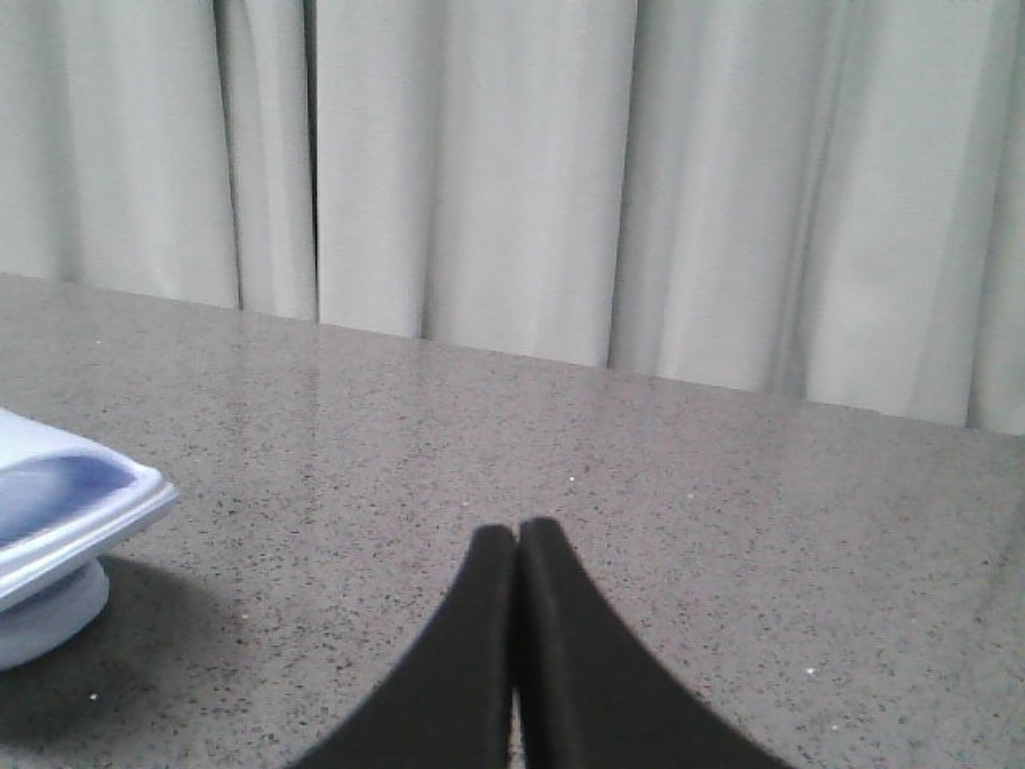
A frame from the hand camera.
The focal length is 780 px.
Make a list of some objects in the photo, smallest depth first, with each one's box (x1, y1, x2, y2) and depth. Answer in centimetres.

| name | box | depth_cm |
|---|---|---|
| white plastic scale | [0, 409, 176, 671] | 29.7 |
| white curtain | [0, 0, 1025, 434] | 62.9 |

